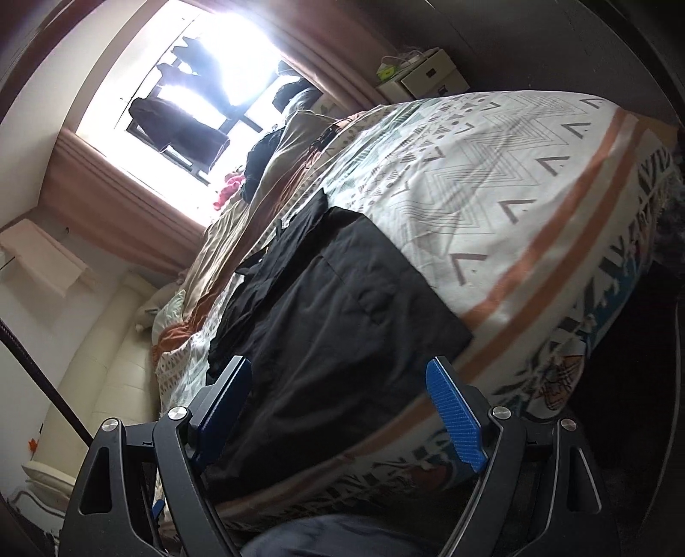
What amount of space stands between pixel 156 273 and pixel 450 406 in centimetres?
235.2

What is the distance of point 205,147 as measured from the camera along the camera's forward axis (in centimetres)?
187.7

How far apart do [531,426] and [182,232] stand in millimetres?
2162

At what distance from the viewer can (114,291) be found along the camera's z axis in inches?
65.09

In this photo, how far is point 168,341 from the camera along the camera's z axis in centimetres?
124.2

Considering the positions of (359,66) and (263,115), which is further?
(263,115)

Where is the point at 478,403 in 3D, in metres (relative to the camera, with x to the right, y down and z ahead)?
(0.046, 0.038, 0.075)

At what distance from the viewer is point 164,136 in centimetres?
168.1

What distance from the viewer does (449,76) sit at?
1.170 m

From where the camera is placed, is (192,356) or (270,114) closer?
(192,356)

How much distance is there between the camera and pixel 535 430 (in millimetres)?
58

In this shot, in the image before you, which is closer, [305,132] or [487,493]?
[487,493]

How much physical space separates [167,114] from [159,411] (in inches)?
90.25

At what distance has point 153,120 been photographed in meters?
1.579

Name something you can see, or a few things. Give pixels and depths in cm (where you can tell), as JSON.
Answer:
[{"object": "bedspread", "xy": [492, 172]}, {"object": "white nightstand", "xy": [423, 74], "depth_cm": 116.1}]

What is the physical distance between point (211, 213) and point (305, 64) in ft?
4.503

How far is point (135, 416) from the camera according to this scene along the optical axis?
989 mm

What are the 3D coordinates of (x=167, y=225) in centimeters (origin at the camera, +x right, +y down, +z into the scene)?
(-128.4, -48.4, 170.2)
